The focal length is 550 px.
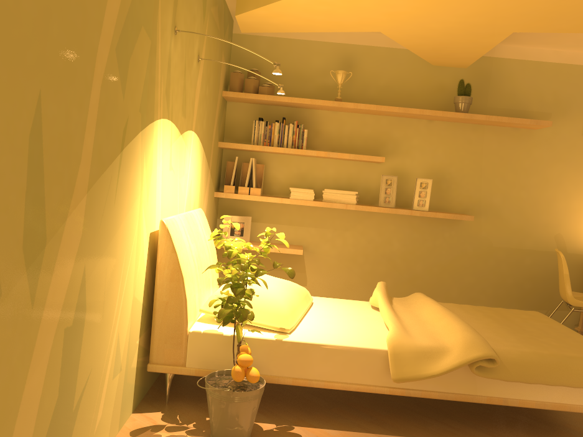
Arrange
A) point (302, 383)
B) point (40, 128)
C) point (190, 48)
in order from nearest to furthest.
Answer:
point (40, 128) < point (302, 383) < point (190, 48)

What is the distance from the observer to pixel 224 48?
168 inches

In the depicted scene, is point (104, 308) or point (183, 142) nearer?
point (104, 308)

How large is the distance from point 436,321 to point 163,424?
4.86 ft

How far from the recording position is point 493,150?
15.3 feet

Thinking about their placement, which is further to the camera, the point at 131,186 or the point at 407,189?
the point at 407,189

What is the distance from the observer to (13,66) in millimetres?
1233

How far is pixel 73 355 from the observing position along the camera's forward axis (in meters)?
1.74

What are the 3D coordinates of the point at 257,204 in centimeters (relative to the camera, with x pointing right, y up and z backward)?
(-29, 12, -472)

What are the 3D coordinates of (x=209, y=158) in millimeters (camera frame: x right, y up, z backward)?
(-598, 435, -4019)

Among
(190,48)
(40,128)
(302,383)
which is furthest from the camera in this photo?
(190,48)

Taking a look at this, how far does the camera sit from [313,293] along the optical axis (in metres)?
4.76

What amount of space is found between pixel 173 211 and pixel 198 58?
37.5 inches

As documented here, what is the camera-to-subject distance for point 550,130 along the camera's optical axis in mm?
4648

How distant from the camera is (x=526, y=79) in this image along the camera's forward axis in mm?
4621

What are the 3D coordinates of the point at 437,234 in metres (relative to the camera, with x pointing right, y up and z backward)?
(1.24, -0.13, -4.72)

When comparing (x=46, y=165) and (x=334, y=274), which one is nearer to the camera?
(x=46, y=165)

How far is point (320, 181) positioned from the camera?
4698mm

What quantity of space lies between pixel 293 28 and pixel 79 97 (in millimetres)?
2449

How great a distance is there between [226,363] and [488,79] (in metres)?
3.37

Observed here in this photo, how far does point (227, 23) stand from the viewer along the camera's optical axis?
14.0ft

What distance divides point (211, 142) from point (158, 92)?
156cm

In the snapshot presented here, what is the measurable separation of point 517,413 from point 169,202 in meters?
2.16
